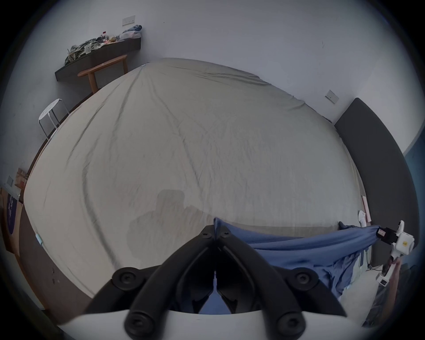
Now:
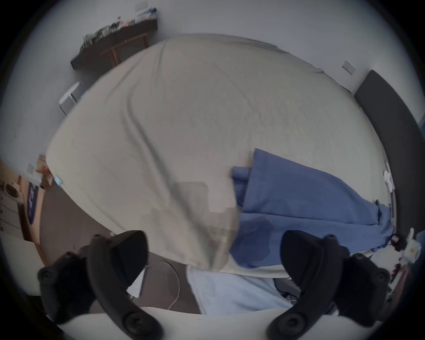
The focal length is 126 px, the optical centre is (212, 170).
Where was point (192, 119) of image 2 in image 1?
[133, 207]
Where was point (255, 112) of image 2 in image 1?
[202, 196]
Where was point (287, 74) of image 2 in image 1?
[260, 117]
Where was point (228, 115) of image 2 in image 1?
[169, 204]
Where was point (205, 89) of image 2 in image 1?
[153, 157]
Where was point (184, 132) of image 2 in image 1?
[126, 223]
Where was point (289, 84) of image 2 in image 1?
[258, 136]
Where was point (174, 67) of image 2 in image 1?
[133, 111]
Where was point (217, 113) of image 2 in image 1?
[158, 200]
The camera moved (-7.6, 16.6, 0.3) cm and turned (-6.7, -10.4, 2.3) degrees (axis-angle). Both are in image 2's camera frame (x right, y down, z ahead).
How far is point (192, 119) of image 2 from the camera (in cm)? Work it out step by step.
In image 1: (133, 207)
Lens distortion: too large to triangulate
Estimated depth ≈ 25.7 cm
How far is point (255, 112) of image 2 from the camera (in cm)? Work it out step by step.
In image 1: (202, 196)
Lens distortion: too large to triangulate
Estimated depth ≈ 27.5 cm
